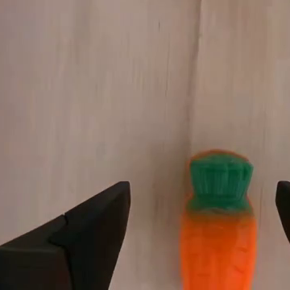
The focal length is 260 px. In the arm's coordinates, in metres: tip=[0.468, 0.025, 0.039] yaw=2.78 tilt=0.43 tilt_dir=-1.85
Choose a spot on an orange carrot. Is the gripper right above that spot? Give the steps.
Orange carrot: at (218, 233)
Where the gripper would land: (205, 187)
Error right in the image ~ 0.006 m
Error up in the image ~ -0.020 m
Image right, in the arm's axes = (cos(yaw), sin(yaw)) = (cos(2.78), sin(2.78)) = (-0.935, 0.354)
Image up, in the arm's axes = (-sin(yaw), cos(yaw)) = (-0.354, -0.935)
Move = error right * image right + error up * image up = 0.006 * (-0.935, 0.354) + (-0.020) * (-0.354, -0.935) = (0.001, 0.021) m
Target = tip + move = (0.468, 0.025) + (0.001, 0.021) = (0.469, 0.046) m
Distance to move = sqrt(0.001**2 + 0.021**2) = 0.021 m
Lined up (within 0.02 m)? 0.021 >= 0.02, so no
